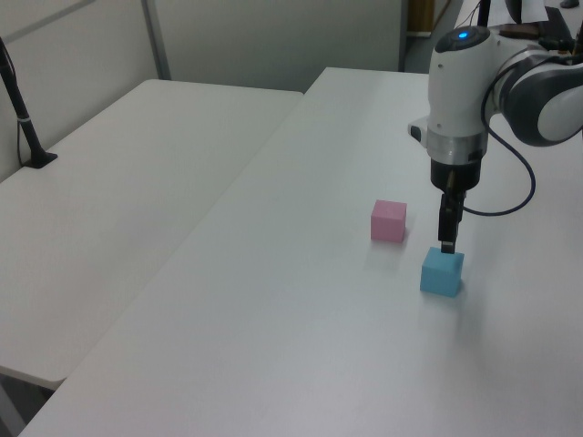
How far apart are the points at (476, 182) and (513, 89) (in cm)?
17.9
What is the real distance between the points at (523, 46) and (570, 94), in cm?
11.5
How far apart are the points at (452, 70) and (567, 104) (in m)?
0.147
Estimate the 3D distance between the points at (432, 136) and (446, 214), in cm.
12.2
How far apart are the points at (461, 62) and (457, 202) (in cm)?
23.0
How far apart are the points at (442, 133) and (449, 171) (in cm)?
6.7
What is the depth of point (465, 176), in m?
0.833
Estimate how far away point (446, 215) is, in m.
0.846
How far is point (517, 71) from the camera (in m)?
0.723
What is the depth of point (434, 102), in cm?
77.6
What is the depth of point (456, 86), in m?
0.740
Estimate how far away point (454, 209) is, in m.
0.841
